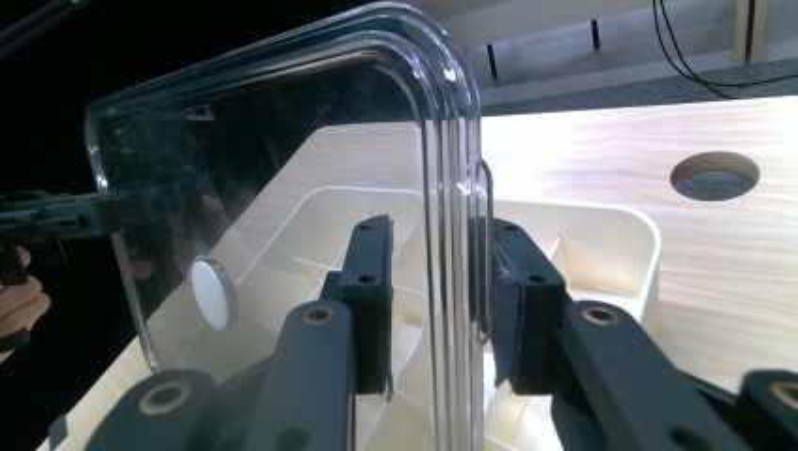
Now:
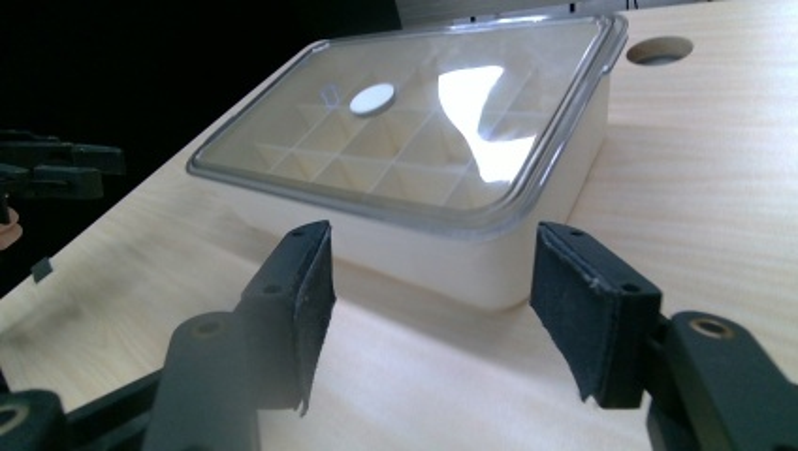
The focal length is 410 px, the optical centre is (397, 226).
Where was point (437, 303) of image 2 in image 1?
out of view
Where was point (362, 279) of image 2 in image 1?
out of view
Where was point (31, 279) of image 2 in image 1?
[47, 443]
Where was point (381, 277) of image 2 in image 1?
out of view
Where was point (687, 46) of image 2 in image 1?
[751, 168]
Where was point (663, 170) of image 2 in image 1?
hidden
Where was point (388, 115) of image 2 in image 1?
hidden
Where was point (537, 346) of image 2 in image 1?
out of view
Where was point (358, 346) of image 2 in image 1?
out of view
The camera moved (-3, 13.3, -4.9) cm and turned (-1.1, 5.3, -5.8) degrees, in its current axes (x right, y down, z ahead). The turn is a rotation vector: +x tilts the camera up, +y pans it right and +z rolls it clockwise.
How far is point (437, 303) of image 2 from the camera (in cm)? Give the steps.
Same point in image 1: out of view, so can't triangulate
Depth ≈ 25.6 cm
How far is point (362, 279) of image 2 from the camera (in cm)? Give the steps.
Same point in image 1: out of view, so can't triangulate
Depth ≈ 29.1 cm
